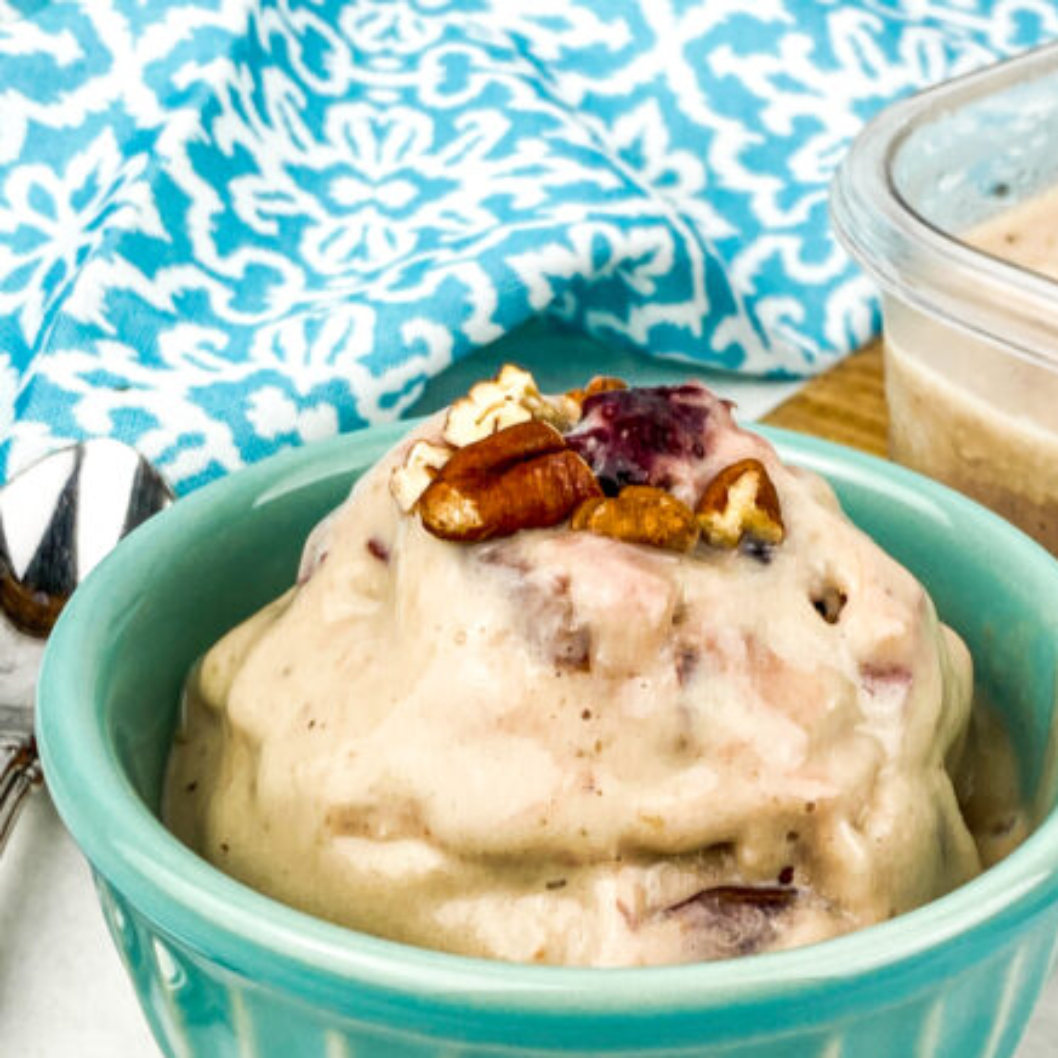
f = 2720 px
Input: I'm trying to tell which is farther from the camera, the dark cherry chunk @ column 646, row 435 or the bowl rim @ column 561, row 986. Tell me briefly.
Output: Farther: the dark cherry chunk
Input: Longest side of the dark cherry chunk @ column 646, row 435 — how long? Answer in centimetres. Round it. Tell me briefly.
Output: About 2 cm.
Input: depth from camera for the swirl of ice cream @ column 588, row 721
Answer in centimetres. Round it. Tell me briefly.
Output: Depth: 30 cm.
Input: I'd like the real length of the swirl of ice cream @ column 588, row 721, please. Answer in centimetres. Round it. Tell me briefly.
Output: 9 cm end to end.
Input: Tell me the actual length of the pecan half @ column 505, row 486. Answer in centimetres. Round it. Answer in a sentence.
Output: I'd put the pecan half @ column 505, row 486 at 2 cm.
